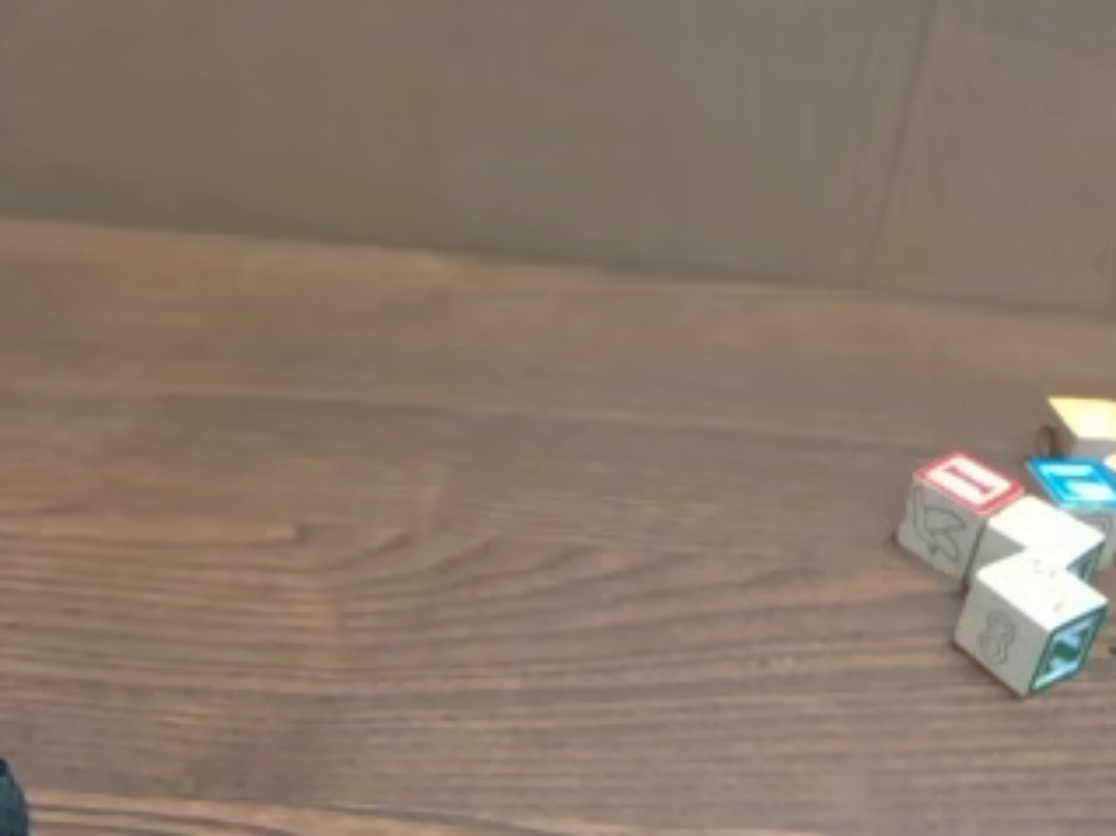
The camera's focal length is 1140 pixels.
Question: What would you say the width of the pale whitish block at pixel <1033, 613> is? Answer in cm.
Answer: Close to 4.1cm.

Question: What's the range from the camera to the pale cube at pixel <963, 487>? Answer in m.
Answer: The depth is 0.406m.

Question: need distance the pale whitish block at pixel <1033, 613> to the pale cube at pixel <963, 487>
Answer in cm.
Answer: Roughly 6.7cm in a straight line.

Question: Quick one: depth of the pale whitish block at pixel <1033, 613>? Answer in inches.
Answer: The camera is 13.7in from the pale whitish block at pixel <1033, 613>.

